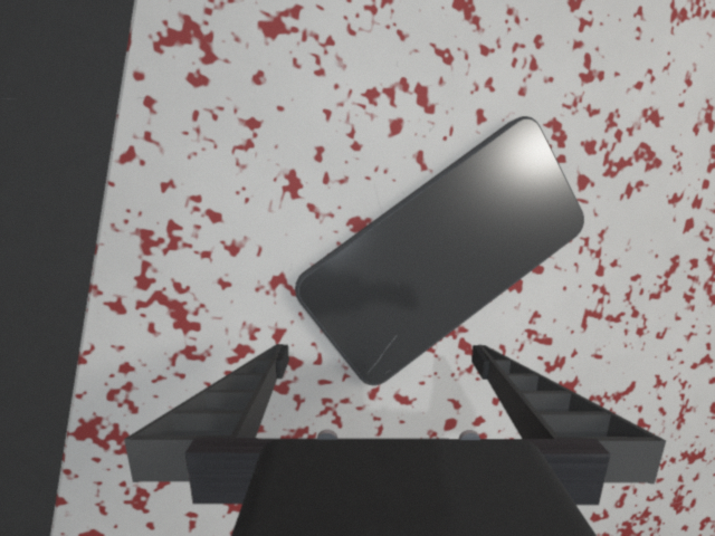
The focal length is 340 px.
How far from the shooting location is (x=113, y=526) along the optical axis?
0.590 ft

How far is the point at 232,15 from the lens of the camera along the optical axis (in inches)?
6.01

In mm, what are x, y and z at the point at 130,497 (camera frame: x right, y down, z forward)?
(-118, 119, 179)

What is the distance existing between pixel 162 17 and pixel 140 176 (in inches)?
2.70

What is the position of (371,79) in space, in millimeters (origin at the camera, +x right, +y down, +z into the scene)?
(7, -91, 167)

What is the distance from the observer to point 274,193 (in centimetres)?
16.8

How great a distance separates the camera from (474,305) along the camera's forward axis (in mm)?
188

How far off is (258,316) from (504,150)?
15.2 cm

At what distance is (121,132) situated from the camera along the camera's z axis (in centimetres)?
15.2

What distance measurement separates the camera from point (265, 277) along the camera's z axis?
173 mm

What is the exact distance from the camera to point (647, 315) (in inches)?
8.66

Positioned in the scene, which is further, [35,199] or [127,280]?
[35,199]

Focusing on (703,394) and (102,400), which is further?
(703,394)

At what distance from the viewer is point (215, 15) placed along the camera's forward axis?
152 mm

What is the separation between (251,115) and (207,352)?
118mm

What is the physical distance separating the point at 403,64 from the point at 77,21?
0.971 metres

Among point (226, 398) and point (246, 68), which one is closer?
point (226, 398)
